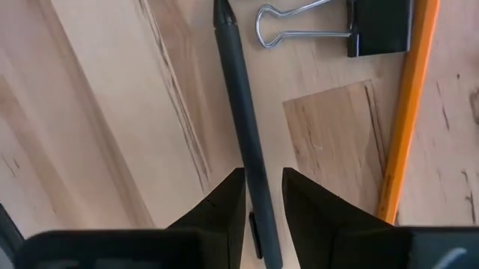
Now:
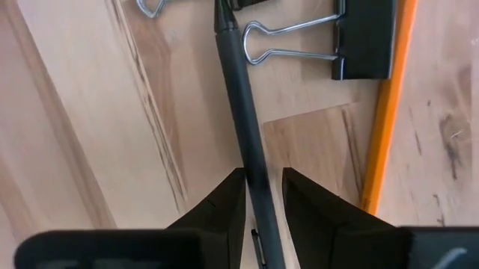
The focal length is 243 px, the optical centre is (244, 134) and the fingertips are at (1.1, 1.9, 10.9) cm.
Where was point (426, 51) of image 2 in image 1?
[455, 20]
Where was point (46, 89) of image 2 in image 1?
[78, 78]
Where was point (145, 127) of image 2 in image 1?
[170, 110]
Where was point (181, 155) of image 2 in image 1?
[204, 136]
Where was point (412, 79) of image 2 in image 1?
[441, 51]
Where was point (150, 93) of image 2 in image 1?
[174, 77]
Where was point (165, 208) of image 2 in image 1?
[190, 187]
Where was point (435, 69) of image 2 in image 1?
[465, 38]
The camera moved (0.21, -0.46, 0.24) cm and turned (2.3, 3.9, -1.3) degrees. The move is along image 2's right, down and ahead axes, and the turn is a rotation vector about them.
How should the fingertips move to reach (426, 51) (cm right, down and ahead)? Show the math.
Same point in image 1: (455, 20)
Lens distortion: small
Corrected for the turn = (455, 20) rotated by (-2.3, -3.9, 1.3) degrees = (427, 42)
Disparity in y = 42 − 51 = -9 px, too small to triangulate
Depth by eye ≈ 9.3 cm
Right of the camera = (x − centre x) × depth ÷ focal length = (426 − 244) × 9.3 ÷ 243 = 7.0 cm
Down from the camera = (y − centre y) × depth ÷ focal length = (51 − 134) × 9.3 ÷ 243 = -3.2 cm
From the fingertips = (right, down, depth) − fingertips = (7.0, -3.2, 9.3) − (1.1, 1.9, 10.9) = (5.9, -5.1, -1.6) cm
Between the fingers? no
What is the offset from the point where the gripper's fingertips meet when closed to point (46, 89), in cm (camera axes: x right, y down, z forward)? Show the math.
Same point in image 1: (78, 78)
Lens distortion: small, but the point shifts too little to triangulate reliably
Depth by eye ≈ 10.8 cm
Right of the camera = (x − centre x) × depth ÷ focal length = (46 − 244) × 10.8 ÷ 243 = -8.8 cm
Down from the camera = (y − centre y) × depth ÷ focal length = (89 − 134) × 10.8 ÷ 243 = -2.0 cm
From the fingertips = (right, down, depth) − fingertips = (-8.8, -2.0, 10.8) − (1.1, 1.9, 10.9) = (-9.9, -3.9, -0.1) cm
Between the fingers? no
